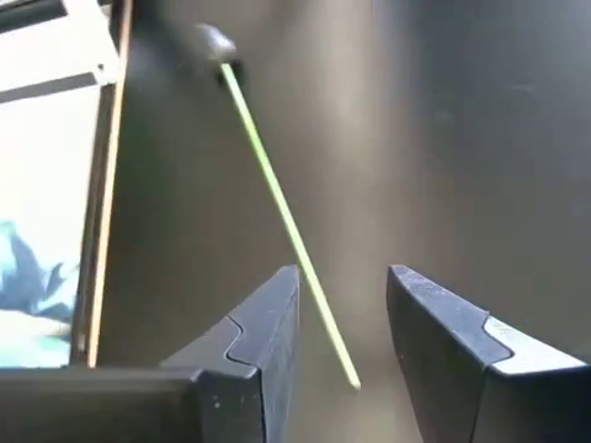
Operator: Has the stem located at column 294, row 235 got more than 760 millimetres of space between it and the camera?
Robot: No
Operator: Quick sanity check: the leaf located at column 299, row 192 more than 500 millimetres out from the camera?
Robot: Leaf not found
